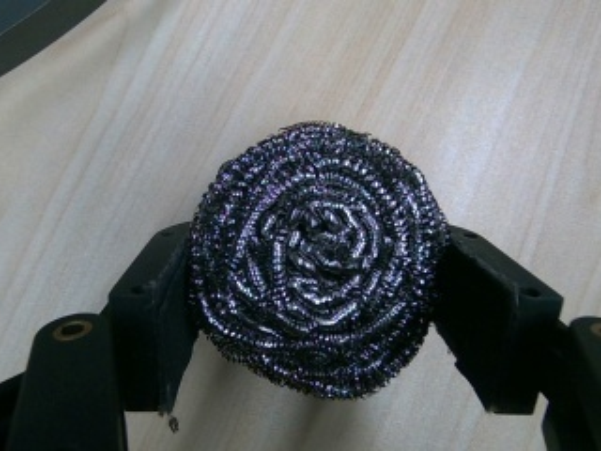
(1) What's the range from the camera to point column 250, row 207?
Solution: Roughly 82 mm.
(2) Find which of point column 269, row 250 and point column 0, row 241 lies farther from the camera.
Solution: Point column 0, row 241.
(3) Tell me the distance from the viewpoint to point column 570, row 200.
Solution: Roughly 139 mm.
(4) From where this photo was taken, how far away is point column 511, row 21?
Solution: Roughly 147 mm.
(5) Distance from point column 502, row 132 to point column 269, row 250?
Solution: Roughly 101 mm.
(6) Between point column 502, row 132 and point column 581, row 356, which is further from where the shot was taken?
Solution: Point column 502, row 132.
